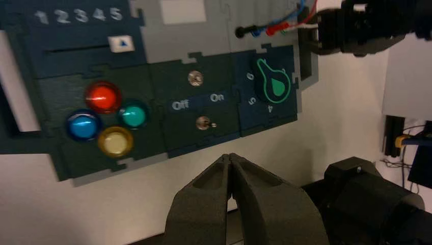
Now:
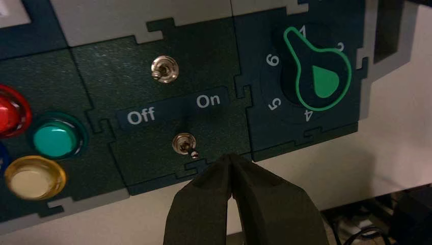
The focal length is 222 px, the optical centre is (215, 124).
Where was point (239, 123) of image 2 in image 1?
[233, 112]
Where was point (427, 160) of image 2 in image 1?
[343, 152]
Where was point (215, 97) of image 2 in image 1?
[221, 95]
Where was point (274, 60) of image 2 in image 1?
[251, 77]
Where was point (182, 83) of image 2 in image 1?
[203, 87]
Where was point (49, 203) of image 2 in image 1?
[118, 162]
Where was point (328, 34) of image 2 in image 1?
[277, 64]
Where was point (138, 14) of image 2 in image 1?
[184, 49]
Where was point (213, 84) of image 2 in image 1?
[220, 88]
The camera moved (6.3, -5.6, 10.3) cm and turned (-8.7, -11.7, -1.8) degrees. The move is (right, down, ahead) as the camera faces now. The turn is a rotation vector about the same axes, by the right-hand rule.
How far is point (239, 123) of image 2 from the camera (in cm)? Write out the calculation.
Match in image 1: (233, 112)
Lens distortion: small
Without the rotation = (233, 112) rotated by (8.7, 11.7, 1.8) degrees = (282, 78)
Disparity in y = 78 - 123 = -45 px
Pixels from centre = 78 - 124 = -46 px
Depth = (focal length × move down - pixels from centre × move ahead) / disparity = (222 × (-5.6) - (-46) × 10.3) / (-45) = (-1243.2 - (-473.8)) / (-45) = -769.4 / (-45) = 17.1 cm
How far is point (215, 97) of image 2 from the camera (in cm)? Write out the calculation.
Match in image 1: (221, 95)
Lens distortion: small
Without the rotation = (221, 95) rotated by (8.7, 11.7, 1.8) degrees = (270, 59)
Disparity in x = 270 - 215 = 55 px
Pixels from centre = 270 - 215 = 55 px
Depth = (focal length × move right - pixels from centre × move ahead) / disparity = (222 × 6.3 - 55 × 10.3) / 55 = (1398.6 - 566.5) / 55 = 832.1 / 55 = 15.1 cm
